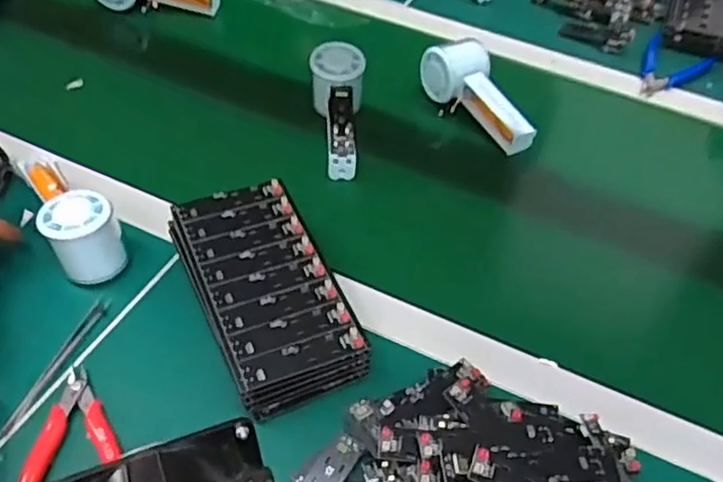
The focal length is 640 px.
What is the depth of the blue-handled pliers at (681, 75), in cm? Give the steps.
Edges: (641, 63), (714, 63)
Physical size across the view ≈ 8.8 cm
Size in the image = 714 − 641 = 73 px
Distance from the camera = focal length × physical size / size in the image = 640 × 8.8 / 73 = 77.2 cm
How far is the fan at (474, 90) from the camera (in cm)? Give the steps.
Edges: (439, 44), (508, 156)
Physical size across the view ≈ 14.1 cm
Size in the image = √((508 − 439)² + (156 − 44)²) = 132 px
Distance from the camera = focal length × physical size / size in the image = 640 × 14.1 / 132 = 68.4 cm
